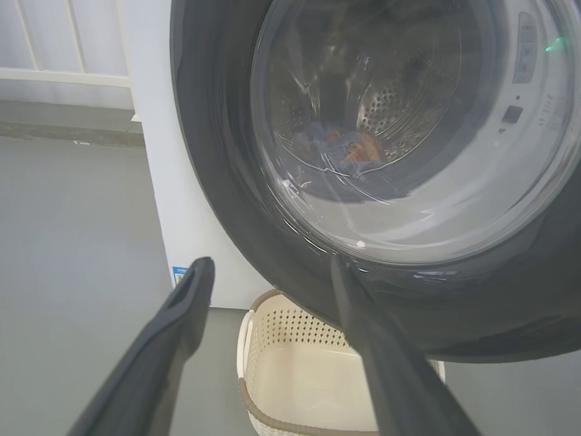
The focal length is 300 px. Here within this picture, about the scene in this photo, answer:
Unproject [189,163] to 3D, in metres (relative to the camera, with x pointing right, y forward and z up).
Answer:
(-0.141, 0.412, 0.076)

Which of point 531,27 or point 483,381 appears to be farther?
point 483,381

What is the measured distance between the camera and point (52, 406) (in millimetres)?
445

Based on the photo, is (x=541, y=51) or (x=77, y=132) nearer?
(x=541, y=51)

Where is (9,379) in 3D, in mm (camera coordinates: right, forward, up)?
(-465, 465, -270)

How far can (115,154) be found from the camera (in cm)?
110.6

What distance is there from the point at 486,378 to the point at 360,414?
26.2 centimetres

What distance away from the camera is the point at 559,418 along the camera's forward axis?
0.520 metres

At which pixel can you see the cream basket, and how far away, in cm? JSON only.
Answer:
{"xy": [293, 375], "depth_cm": 54.6}

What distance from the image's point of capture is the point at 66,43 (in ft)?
3.224

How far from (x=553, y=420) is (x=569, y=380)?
11.7cm

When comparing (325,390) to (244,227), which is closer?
(244,227)

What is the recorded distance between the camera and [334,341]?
586 millimetres

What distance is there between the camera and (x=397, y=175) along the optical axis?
1.502 feet

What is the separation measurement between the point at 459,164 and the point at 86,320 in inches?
28.09

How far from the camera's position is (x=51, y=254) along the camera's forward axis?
2.241 feet

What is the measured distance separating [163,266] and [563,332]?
0.689 metres

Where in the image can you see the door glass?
(345,145)

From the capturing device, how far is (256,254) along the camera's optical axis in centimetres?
41.4
